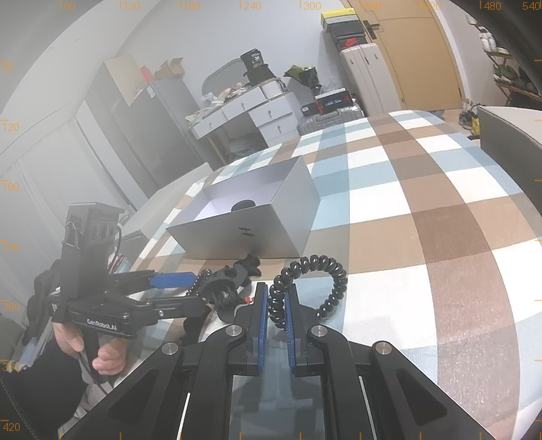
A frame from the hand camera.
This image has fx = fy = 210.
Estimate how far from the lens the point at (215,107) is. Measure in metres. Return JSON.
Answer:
{"estimate_m": 1.54}
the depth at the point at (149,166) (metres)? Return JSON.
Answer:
{"estimate_m": 2.18}
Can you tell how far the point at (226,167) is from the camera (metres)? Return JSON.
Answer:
{"estimate_m": 0.65}
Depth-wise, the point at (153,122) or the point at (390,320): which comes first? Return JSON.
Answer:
{"estimate": "point at (390,320)"}
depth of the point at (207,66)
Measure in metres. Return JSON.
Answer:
{"estimate_m": 1.60}
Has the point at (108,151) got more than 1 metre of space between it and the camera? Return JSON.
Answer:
{"estimate": true}
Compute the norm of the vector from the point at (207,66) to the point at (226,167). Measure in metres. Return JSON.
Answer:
{"estimate_m": 1.93}
